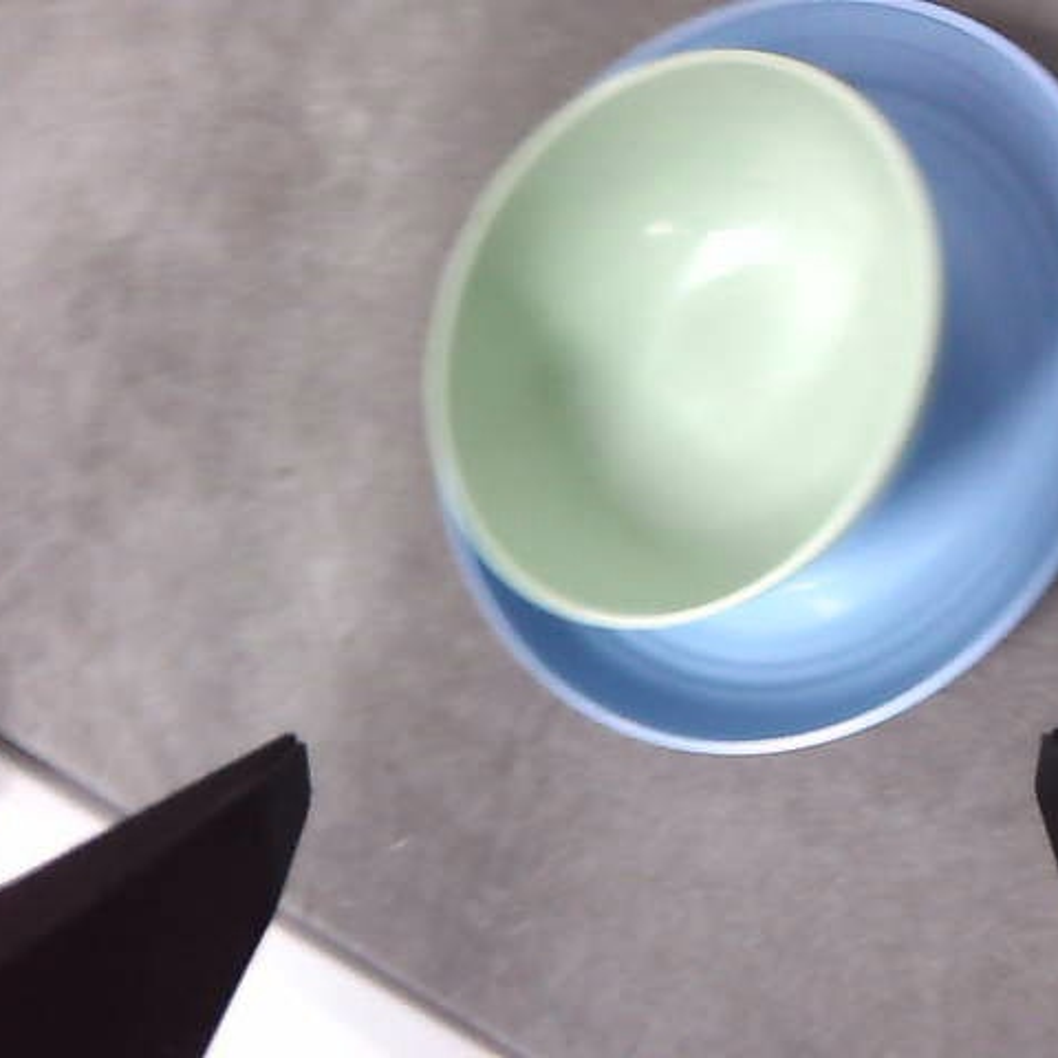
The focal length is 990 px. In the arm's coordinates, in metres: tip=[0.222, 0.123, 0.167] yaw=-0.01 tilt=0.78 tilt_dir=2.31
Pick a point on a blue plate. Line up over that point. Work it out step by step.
Blue plate: at (990, 505)
Where the gripper would land: (1007, 736)
Offset right in the picture ≈ 0.000 m
Offset up in the picture ≈ 0.056 m
Picture right, in the arm's axes = (cos(yaw), sin(yaw)) = (cos(-0.01), sin(-0.01)) = (1.000, -0.010)
Picture up, in the arm's axes = (-sin(yaw), cos(yaw)) = (0.010, 1.000)
Move = offset right × picture right + offset up × picture up = 0.000 × (1.000, -0.010) + 0.056 × (0.010, 1.000) = (0.001, 0.056) m
Target = tip + move = (0.222, 0.123) + (0.001, 0.056) = (0.223, 0.179) m
Length of the move = √(0.001² + 0.056²) = 0.056 m
Already lined up (within 0.02 m)? 0.056 ≥ 0.02, so no
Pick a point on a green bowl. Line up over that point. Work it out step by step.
Green bowl: at (691, 303)
Where the gripper would land: (1007, 736)
Offset right in the picture ≈ -0.081 m
Offset up in the picture ≈ 0.123 m
Picture right, in the arm's axes = (cos(yaw), sin(yaw)) = (cos(-0.01), sin(-0.01)) = (1.000, -0.010)
Picture up, in the arm's axes = (-sin(yaw), cos(yaw)) = (0.010, 1.000)
Move = offset right × picture right + offset up × picture up = -0.081 × (1.000, -0.010) + 0.123 × (0.010, 1.000) = (-0.080, 0.124) m
Target = tip + move = (0.222, 0.123) + (-0.080, 0.124) = (0.142, 0.247) m
Length of the move = √((-0.080)² + 0.124²) = 0.148 m
Already lined up (within 0.02 m)? 0.148 ≥ 0.02, so no
